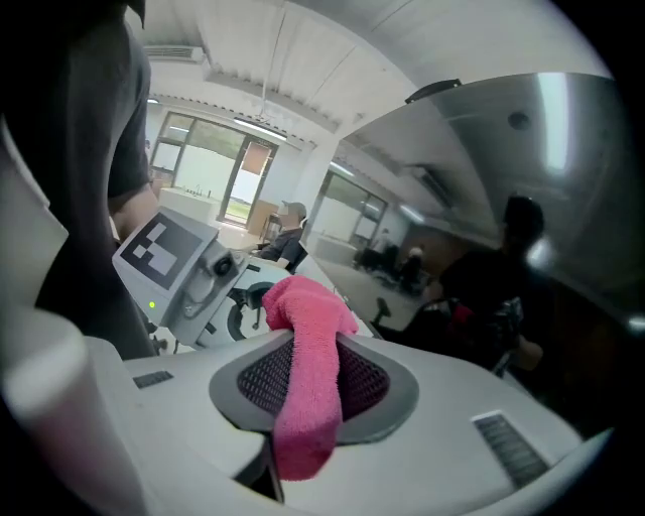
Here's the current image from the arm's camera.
[request] What's the distance to the surface at (x=370, y=259) from the camera position? (Unit: inches)
[reply] 15.3 inches
[request] Which of the cloth at (x=308, y=383) and the surface at (x=198, y=156) is at the front, depth-wise?
[reply] the cloth at (x=308, y=383)
[request] which is nearer, the surface at (x=187, y=303) or the surface at (x=266, y=161)
[reply] the surface at (x=187, y=303)
[request] Taking the surface at (x=355, y=220) as the closer one, how much farther is the surface at (x=277, y=175)? (Unit: inches)
[reply] 111.0 inches
[request] how far apart the surface at (x=336, y=251) and the cloth at (x=308, y=383)
(Unit: inches)
[reply] 19.1 inches
[request] Guess how far the surface at (x=336, y=251) is from the lens. (Unit: inches)
[reply] 21.3 inches
[request] how far is the surface at (x=370, y=259) from the surface at (x=277, y=175) in real life
(Unit: inches)
[reply] 144.1 inches
[request] Based on this photo, what's the distance between the surface at (x=355, y=220) and the surface at (x=266, y=161)? (Unit: inches)
[reply] 143.4 inches
